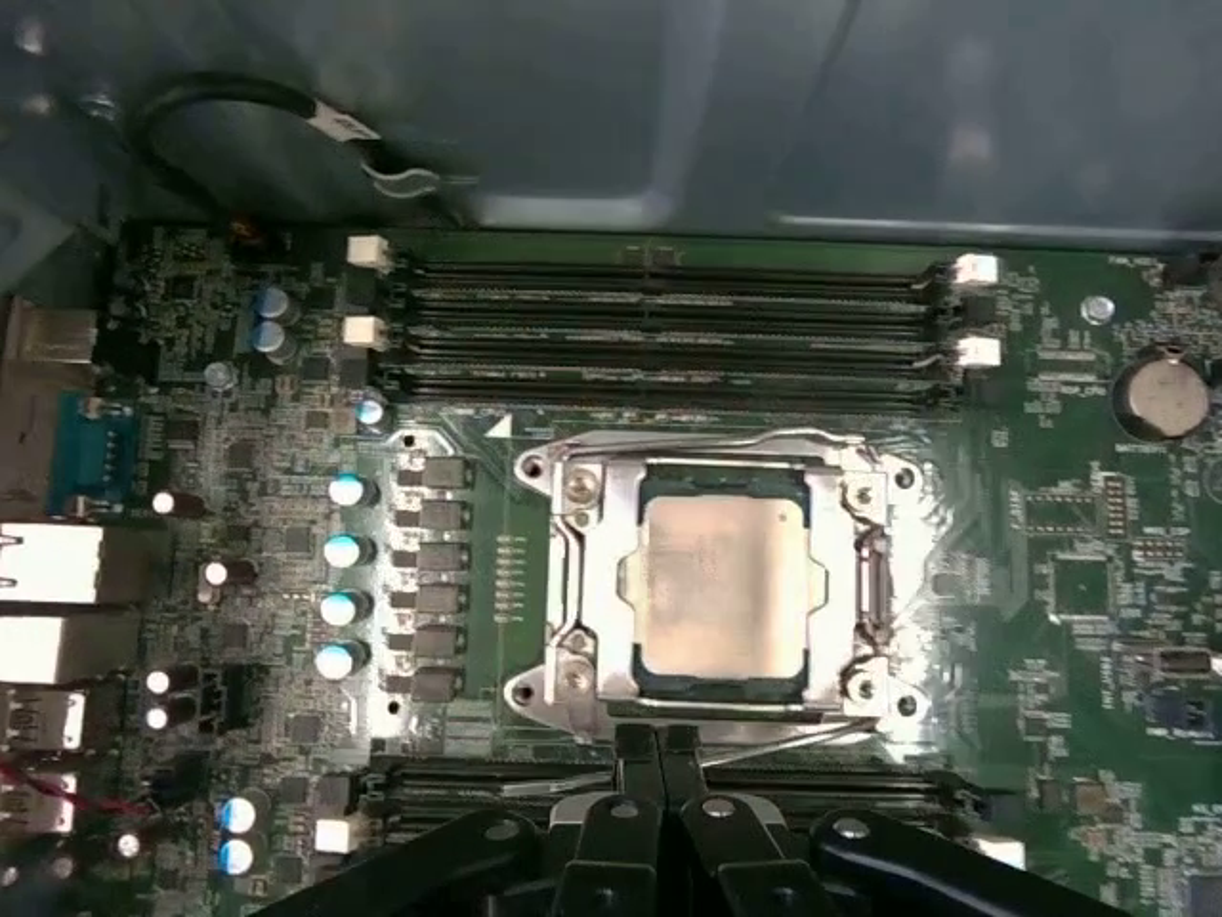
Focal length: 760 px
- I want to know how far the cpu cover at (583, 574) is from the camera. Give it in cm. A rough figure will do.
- 18 centimeters
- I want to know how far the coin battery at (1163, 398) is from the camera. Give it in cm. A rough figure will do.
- 19 centimeters
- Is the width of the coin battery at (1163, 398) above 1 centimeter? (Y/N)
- Y
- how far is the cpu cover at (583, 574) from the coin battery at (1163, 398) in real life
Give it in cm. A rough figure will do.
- 15 centimeters
